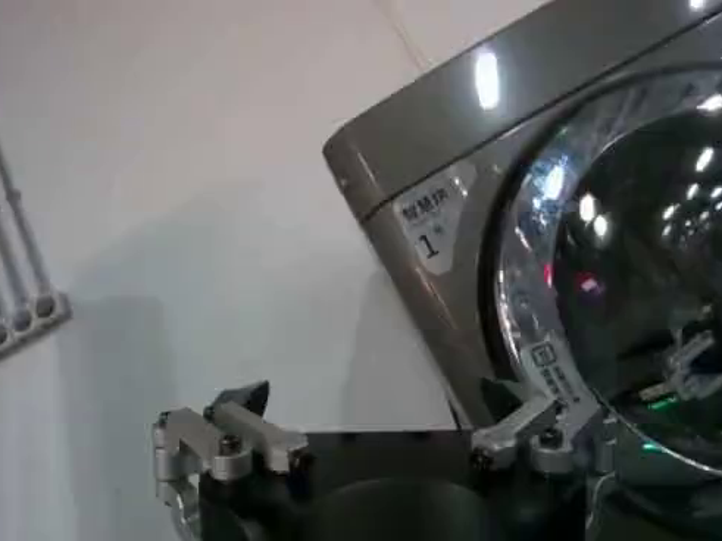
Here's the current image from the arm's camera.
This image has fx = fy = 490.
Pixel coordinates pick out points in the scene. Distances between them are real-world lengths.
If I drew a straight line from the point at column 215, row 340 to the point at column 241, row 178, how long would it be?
20.9 inches

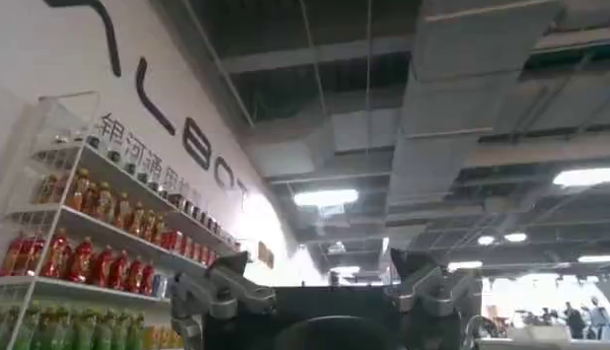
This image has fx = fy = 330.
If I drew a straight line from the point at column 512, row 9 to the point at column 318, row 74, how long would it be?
92.4 inches

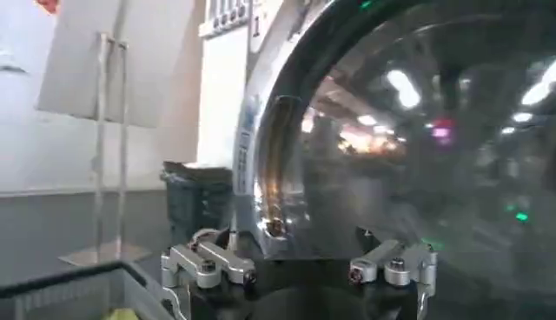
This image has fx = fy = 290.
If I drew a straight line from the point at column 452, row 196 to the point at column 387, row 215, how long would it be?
2.8 inches

